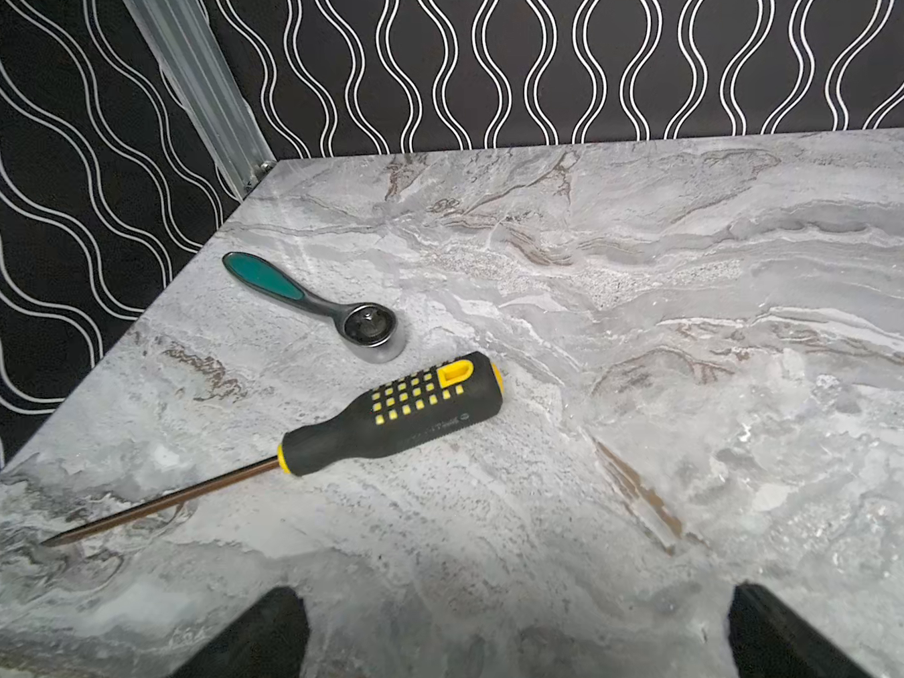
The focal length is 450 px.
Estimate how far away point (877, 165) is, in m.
0.311
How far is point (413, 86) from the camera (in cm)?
39.8
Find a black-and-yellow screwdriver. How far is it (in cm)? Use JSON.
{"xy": [432, 401], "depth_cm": 18.7}
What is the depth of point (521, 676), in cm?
13.9
